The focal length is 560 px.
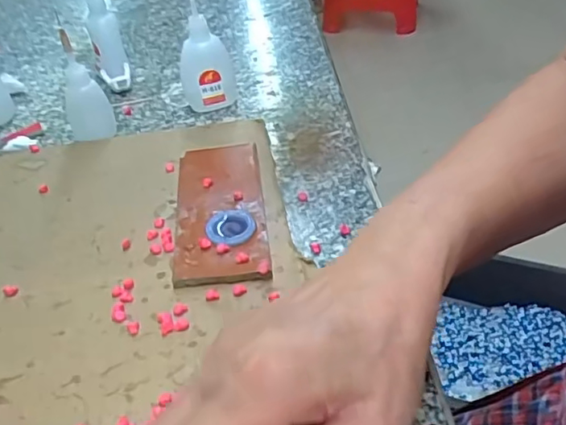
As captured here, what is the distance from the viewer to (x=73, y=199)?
404mm

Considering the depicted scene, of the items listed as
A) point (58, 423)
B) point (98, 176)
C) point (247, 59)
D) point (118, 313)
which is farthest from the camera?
point (247, 59)

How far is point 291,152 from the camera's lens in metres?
0.434

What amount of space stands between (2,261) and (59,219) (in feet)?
0.147

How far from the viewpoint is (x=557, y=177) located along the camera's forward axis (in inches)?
11.54

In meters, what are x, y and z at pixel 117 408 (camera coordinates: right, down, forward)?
(-0.080, 0.095, 0.272)

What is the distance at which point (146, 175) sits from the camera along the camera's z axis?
411mm

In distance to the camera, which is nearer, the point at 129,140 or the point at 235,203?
the point at 235,203

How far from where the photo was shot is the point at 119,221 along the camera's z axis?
0.376m

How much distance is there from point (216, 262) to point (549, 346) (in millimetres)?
953

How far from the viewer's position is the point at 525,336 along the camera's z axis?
1.082 metres

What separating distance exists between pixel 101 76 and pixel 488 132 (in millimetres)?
386

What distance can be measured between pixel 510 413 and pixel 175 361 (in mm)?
229

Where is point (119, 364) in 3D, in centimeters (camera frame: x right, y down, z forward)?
(-8.4, 7.8, 29.1)

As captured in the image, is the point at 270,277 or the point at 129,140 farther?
the point at 129,140

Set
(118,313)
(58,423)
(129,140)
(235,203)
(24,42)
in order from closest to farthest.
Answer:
(58,423) < (118,313) < (235,203) < (129,140) < (24,42)

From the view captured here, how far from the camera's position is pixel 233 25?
645 millimetres

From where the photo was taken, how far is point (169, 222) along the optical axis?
37.1 cm

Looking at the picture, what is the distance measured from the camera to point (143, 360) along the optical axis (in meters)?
0.292

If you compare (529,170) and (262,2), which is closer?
(529,170)

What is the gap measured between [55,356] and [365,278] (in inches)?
6.98

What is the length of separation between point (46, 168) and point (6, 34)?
339mm

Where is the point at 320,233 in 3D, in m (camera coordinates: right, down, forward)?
(0.024, 0.013, 0.361)
